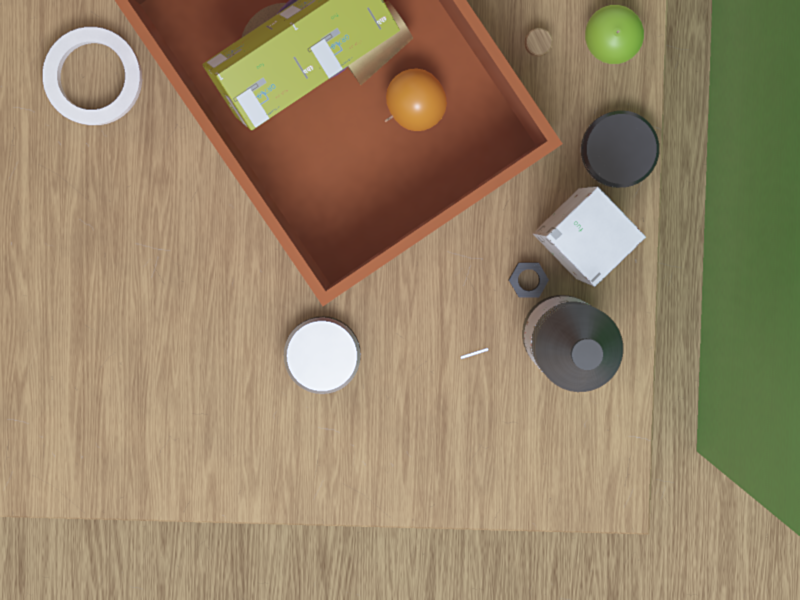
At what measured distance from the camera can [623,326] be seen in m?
2.239

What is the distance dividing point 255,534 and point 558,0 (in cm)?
122.3

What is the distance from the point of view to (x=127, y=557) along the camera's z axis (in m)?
3.138

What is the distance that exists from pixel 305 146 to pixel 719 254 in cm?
94.3

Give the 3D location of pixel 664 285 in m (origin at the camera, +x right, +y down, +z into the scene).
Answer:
(0.414, -0.023, 3.119)

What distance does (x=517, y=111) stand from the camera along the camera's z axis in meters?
2.175

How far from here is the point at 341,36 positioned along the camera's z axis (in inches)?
80.33

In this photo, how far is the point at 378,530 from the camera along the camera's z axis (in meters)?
3.137

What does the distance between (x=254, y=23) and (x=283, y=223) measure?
221 millimetres

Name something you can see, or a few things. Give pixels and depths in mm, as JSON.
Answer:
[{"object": "can", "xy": [620, 149], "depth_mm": 2194}, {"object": "bottle", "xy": [572, 343], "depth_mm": 1951}]

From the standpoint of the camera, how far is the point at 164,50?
6.891ft

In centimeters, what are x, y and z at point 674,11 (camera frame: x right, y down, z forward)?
(42.7, -44.9, 309.8)

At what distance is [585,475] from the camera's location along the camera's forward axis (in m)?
2.247

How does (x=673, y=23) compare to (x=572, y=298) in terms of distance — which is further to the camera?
(x=673, y=23)

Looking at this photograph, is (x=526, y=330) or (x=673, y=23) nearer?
(x=526, y=330)

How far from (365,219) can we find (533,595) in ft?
3.600

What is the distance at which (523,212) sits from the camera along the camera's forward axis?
7.325 feet
